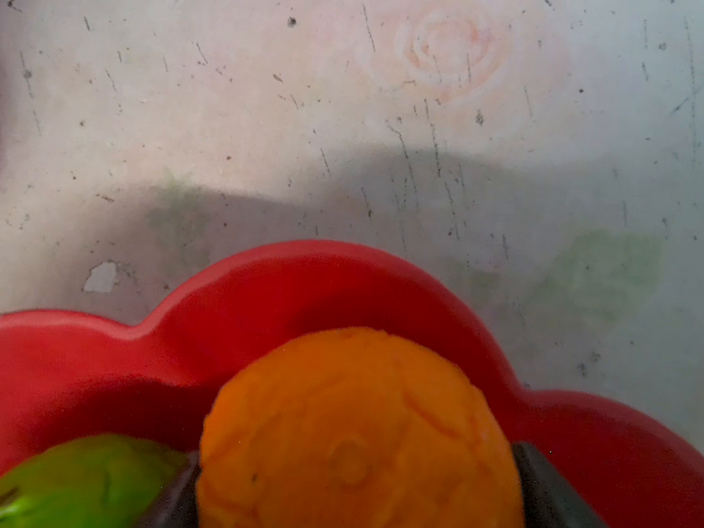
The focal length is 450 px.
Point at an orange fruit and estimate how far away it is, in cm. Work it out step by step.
Position in the image: (356, 455)
Opposite edges: (201, 459), (513, 459)
Span in pixels = 513 − 201 = 312 px
Real span ≈ 5.5 cm
Depth = focal length × real span / span in pixels = 450 × 5.5 / 312 = 7.9 cm
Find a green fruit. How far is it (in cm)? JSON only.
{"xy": [43, 524], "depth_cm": 9.0}
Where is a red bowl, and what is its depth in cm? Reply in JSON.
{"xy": [26, 381], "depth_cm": 10.6}
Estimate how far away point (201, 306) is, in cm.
10.3
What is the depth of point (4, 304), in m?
0.151
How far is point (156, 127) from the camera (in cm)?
15.8
